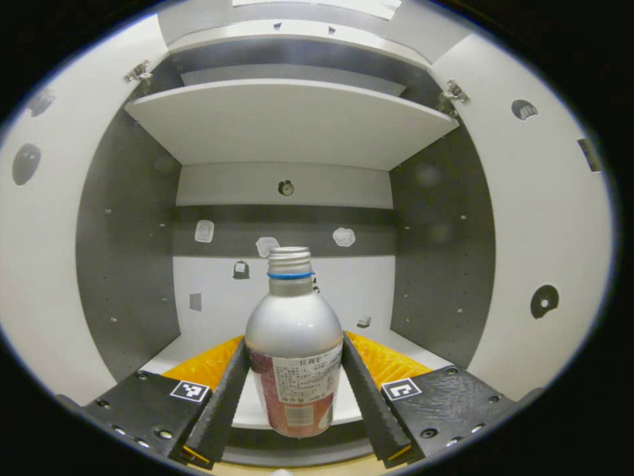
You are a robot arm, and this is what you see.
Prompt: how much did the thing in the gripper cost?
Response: can't tell from the photo.

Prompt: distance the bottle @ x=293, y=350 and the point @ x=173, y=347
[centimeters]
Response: ~36.2 cm

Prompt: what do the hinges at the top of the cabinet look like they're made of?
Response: they look like they're made of metal.

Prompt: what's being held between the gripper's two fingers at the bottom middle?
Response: it's a silver bottle with a label and no cap on.

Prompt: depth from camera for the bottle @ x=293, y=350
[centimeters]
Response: ~9.1 cm

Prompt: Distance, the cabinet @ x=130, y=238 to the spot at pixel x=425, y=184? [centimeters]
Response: ~48.4 cm

